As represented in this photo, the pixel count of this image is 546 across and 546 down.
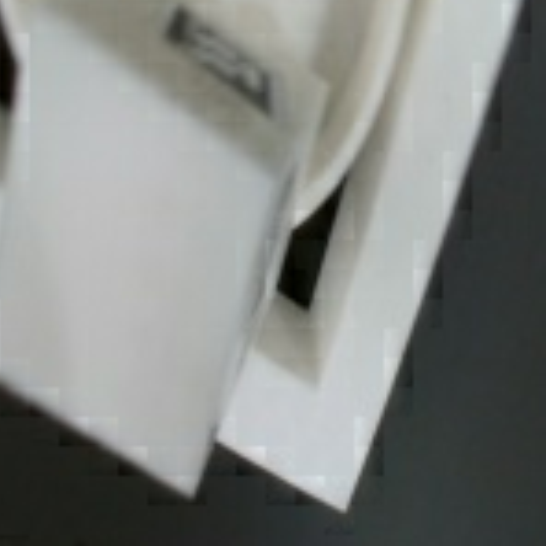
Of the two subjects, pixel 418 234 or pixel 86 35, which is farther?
pixel 418 234

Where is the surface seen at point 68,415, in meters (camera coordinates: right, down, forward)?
(-0.033, 0.013, 0.097)

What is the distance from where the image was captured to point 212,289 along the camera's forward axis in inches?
3.61

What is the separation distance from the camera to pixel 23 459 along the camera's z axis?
20.2cm

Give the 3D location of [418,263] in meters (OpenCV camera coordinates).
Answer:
(0.041, -0.001, 0.161)

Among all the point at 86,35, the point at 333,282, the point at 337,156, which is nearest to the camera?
the point at 86,35

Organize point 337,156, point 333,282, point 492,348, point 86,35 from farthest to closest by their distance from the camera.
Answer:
point 492,348, point 333,282, point 337,156, point 86,35

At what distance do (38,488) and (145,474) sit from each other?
0.036 meters

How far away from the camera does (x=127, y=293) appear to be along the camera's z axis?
0.302 ft

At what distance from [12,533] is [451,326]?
15.9 centimetres

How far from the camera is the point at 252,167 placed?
0.088m

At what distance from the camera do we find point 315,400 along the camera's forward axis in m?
0.170

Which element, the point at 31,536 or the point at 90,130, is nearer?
the point at 90,130

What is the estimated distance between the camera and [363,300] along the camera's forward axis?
163 millimetres

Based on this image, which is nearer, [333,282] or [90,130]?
[90,130]

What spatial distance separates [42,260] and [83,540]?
0.447 feet

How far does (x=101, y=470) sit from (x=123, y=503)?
1.1cm

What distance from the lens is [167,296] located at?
0.302 feet

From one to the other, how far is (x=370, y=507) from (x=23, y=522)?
4.86 inches

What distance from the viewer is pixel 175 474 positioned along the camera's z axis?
9.9cm

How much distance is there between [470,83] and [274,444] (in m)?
0.080

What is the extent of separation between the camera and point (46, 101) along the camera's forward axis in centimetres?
8.5

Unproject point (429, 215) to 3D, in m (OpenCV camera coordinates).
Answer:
(0.043, -0.009, 0.158)
